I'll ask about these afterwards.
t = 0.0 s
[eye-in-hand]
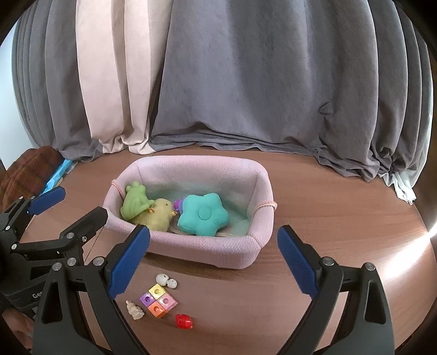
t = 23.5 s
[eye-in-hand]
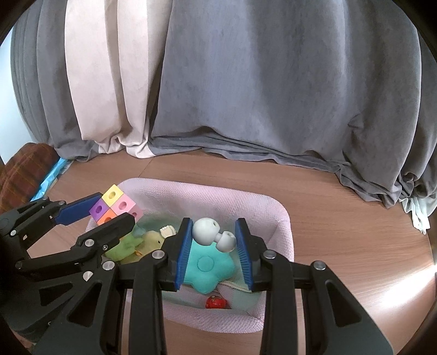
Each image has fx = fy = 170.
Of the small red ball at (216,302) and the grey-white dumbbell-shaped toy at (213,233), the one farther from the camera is the small red ball.
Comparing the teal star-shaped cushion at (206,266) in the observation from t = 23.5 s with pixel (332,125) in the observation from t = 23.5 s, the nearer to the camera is the teal star-shaped cushion at (206,266) in the observation from t = 23.5 s.
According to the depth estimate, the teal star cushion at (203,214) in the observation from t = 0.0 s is 9.7 in from the camera.
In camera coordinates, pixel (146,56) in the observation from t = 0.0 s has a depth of 12.2 in.
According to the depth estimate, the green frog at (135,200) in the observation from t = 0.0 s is 8.6 in from the camera.
